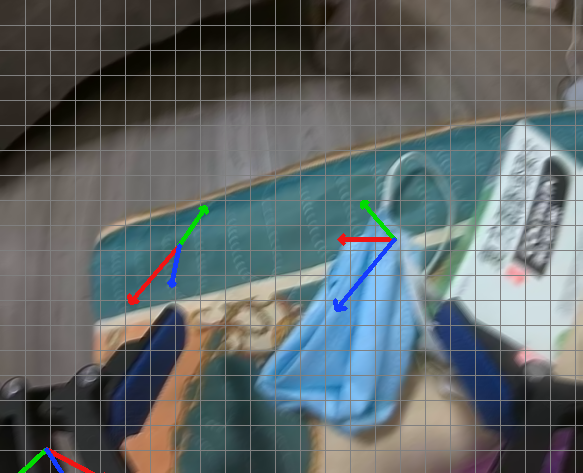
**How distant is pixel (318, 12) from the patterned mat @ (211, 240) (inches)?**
18.7

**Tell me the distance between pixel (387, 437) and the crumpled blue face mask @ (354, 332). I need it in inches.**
2.5

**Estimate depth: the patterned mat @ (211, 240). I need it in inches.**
6.2

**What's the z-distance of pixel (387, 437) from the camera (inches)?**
4.7

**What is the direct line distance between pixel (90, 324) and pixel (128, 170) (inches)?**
10.8

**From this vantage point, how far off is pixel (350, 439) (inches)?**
4.8

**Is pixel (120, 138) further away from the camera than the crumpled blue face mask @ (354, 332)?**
Yep.

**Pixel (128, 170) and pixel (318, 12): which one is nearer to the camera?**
pixel (318, 12)

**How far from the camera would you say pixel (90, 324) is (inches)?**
16.5

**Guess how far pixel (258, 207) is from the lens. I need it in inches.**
6.3

